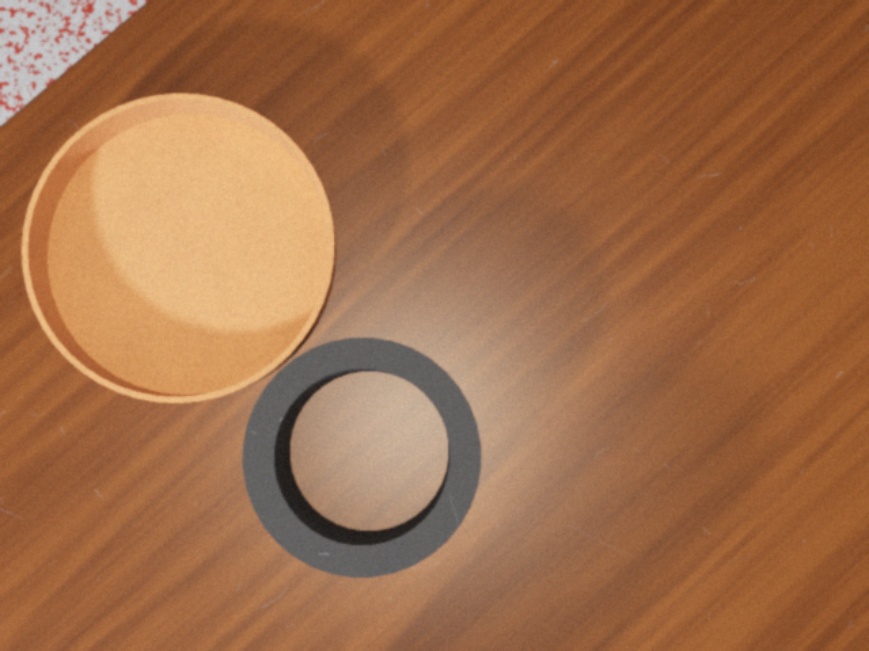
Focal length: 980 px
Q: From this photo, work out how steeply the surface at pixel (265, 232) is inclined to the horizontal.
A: 0°.
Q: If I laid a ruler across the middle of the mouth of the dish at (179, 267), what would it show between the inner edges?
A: 13.8 centimetres.
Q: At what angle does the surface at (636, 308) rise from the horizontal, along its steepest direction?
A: 0°.
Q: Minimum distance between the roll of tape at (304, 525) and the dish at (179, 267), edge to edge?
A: 0.5 centimetres.
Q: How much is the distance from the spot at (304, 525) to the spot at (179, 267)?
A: 14.1 centimetres.
